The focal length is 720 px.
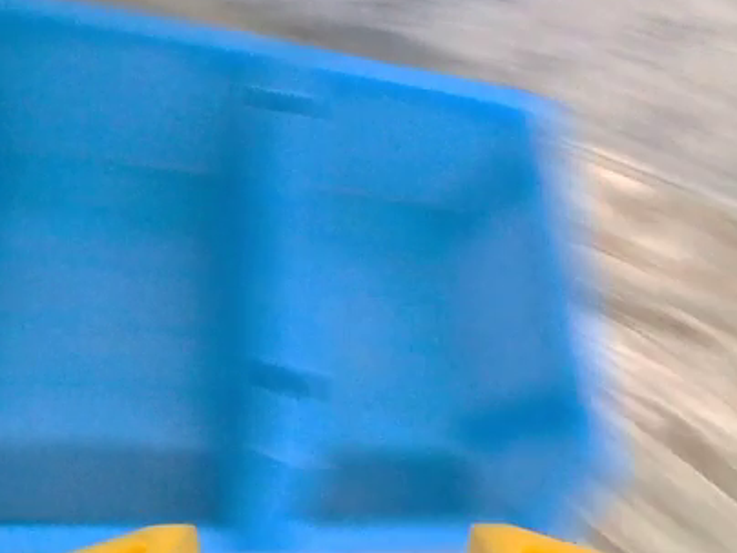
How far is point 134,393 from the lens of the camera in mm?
365

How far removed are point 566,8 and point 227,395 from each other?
0.328 m

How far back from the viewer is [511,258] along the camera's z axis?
0.416m

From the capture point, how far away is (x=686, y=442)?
0.497 metres

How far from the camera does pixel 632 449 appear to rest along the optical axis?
478 millimetres

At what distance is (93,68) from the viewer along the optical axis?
0.340 m

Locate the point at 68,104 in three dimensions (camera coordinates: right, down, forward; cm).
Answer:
(-15.5, -8.8, 36.1)

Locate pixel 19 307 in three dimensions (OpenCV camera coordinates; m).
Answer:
(-0.181, 0.016, 0.359)

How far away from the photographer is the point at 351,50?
0.530 meters

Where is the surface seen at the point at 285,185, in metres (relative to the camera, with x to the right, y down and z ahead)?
(-0.038, -0.041, 0.321)

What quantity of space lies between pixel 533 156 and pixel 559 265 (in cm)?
7.0

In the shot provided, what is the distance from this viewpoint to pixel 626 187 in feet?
1.880

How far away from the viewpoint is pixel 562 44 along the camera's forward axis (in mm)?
502

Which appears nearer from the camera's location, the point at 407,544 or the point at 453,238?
the point at 407,544

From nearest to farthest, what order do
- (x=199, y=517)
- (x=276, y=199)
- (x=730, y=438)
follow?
(x=276, y=199)
(x=199, y=517)
(x=730, y=438)

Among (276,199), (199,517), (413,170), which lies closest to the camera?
(276,199)

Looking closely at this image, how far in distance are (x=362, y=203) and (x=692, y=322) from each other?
0.882 ft

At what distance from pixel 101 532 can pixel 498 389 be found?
8.88 inches

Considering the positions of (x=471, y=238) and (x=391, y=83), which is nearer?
(x=391, y=83)

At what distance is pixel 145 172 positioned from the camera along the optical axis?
1.355 feet

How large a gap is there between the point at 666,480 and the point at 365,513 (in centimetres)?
21.6

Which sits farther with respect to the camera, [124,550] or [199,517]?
[199,517]

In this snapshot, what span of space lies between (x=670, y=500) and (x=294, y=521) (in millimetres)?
291
